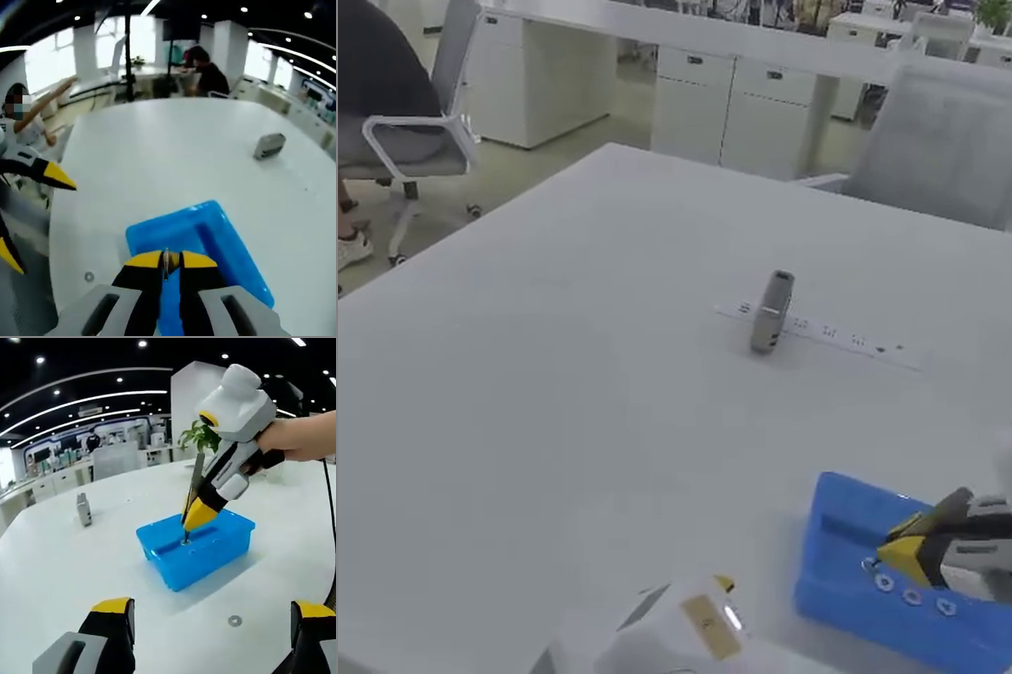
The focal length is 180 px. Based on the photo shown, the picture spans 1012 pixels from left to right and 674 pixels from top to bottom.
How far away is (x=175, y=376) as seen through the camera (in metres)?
2.747

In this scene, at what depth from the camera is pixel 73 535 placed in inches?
16.95

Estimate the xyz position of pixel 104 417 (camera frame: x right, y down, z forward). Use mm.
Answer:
(-1983, -2523, 4427)

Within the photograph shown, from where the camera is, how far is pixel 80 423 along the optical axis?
13.944 feet

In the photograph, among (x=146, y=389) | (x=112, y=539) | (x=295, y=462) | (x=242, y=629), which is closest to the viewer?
(x=242, y=629)

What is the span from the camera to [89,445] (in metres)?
4.487

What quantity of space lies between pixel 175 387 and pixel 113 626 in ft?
11.798

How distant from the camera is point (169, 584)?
0.219 m

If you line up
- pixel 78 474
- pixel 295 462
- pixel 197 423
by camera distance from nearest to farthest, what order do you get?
1. pixel 197 423
2. pixel 295 462
3. pixel 78 474

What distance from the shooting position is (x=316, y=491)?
0.474 metres

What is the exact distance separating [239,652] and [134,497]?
56.8 cm

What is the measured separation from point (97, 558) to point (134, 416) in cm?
516.4

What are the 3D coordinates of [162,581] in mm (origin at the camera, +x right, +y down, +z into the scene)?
(-12, 112, 248)

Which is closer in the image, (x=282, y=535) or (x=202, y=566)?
(x=202, y=566)

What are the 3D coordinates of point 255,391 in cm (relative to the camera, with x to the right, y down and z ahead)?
(7.7, -11.7, 13.1)

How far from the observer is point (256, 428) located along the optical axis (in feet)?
0.488

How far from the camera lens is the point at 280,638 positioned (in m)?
0.120

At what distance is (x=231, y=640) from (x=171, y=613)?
0.081 metres

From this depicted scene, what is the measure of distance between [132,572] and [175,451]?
3.284 meters

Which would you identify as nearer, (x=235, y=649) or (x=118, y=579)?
(x=235, y=649)

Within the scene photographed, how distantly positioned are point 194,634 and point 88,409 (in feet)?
18.002

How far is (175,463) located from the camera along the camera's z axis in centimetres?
118.7

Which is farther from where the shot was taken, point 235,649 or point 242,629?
point 242,629
